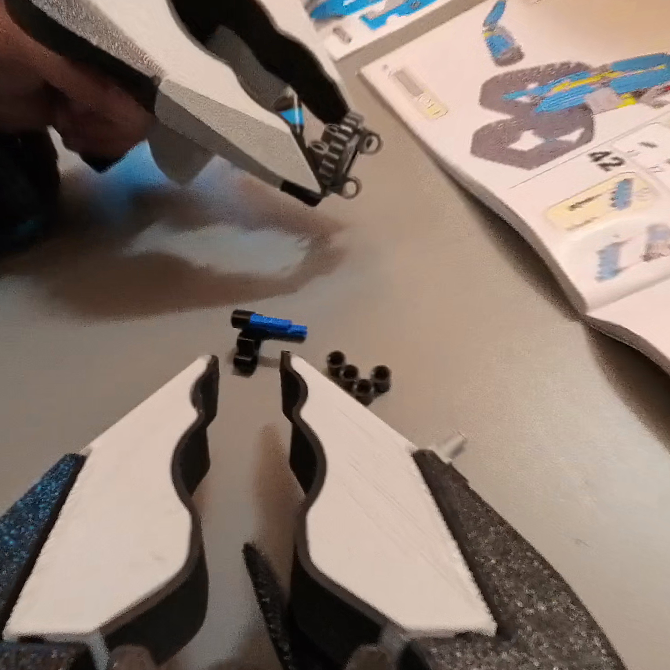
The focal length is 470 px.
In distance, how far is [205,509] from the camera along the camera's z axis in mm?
161

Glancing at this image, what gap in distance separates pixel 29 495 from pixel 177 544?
0.030 meters

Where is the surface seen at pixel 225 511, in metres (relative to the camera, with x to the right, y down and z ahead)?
(-0.040, 0.066, 0.159)

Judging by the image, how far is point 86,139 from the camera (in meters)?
0.225

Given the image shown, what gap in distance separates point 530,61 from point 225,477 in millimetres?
236

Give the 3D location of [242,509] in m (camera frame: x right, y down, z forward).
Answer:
(-0.034, 0.065, 0.159)

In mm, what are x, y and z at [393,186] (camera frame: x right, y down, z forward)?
(23, -64, 235)

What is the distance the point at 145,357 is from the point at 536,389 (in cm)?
15.8

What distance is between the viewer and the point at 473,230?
0.213 m

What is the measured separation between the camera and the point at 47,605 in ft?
0.179

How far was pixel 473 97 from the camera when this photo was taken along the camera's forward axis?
0.253m

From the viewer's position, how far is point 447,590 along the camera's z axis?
0.066 meters

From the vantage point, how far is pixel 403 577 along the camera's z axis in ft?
0.222

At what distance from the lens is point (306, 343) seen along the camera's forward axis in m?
0.195

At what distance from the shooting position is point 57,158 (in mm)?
293
